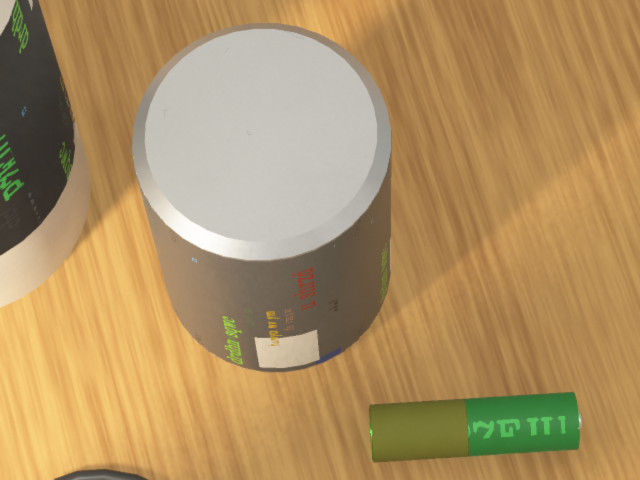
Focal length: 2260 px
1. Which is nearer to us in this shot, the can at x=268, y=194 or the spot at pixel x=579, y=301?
the can at x=268, y=194
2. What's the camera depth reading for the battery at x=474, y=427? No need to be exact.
70 centimeters
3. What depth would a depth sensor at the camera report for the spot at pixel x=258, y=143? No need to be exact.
64 centimeters
